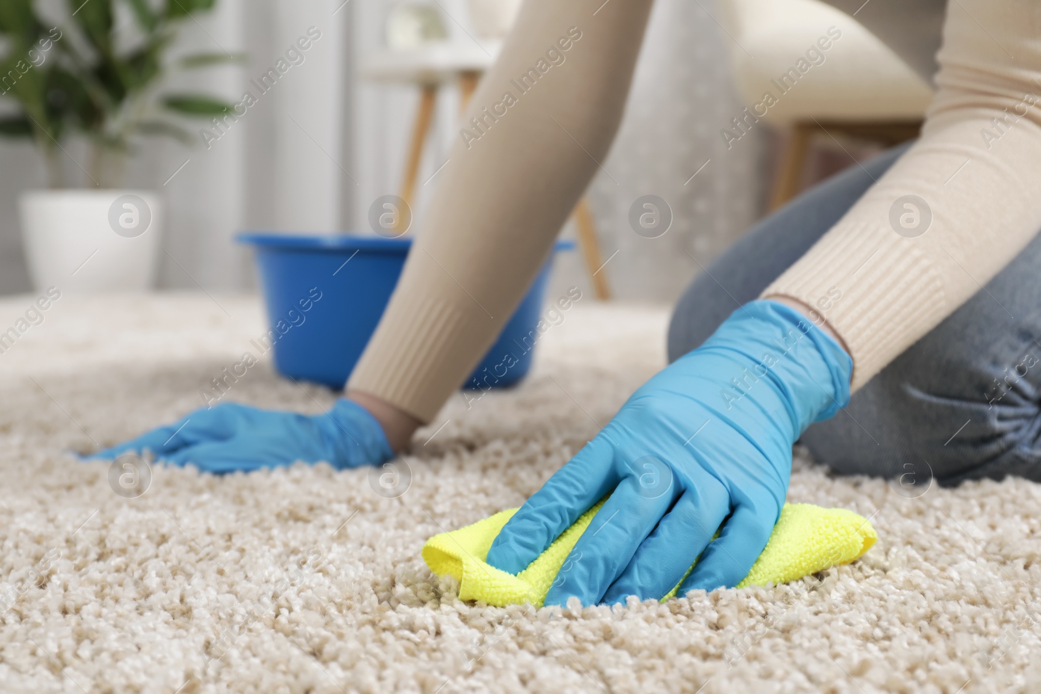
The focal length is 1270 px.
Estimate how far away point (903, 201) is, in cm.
71.3
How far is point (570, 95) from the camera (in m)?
0.830
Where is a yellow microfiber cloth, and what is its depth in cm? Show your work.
Position in the image: (775, 564)
Opposite edges: (429, 564), (876, 539)
Apparent span = √((876 - 429)² + (564 - 539)²) = 448 px
Actual span ≈ 23.0 cm
Distance from the camera = focal length × actual span / apparent span = 1270 × 23.0 / 448 = 65.2 cm
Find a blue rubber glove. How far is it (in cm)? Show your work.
Position in the image: (687, 463)
Opposite edges: (546, 594), (827, 335)
Apparent span = √((827 - 546)² + (594 - 335)²) = 382 px
Actual span ≈ 19.9 cm
Distance from the camera = focal length × actual span / apparent span = 1270 × 19.9 / 382 = 66.2 cm
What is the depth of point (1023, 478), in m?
0.790
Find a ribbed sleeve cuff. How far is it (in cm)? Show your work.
Position in the image: (868, 291)
Opposite edges: (801, 258), (935, 324)
Apparent span = √((935 - 801)² + (324 - 258)²) = 149 px
Actual span ≈ 8.2 cm
Distance from the camera = focal length × actual span / apparent span = 1270 × 8.2 / 149 = 69.9 cm
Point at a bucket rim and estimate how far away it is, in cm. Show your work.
Position in the image: (338, 240)
Opposite edges: (235, 240), (572, 246)
Apparent span = √((572 - 235)² + (246 - 240)²) = 337 px
Actual span ≈ 28.6 cm
Distance from the camera = focal length × actual span / apparent span = 1270 × 28.6 / 337 = 107.8 cm
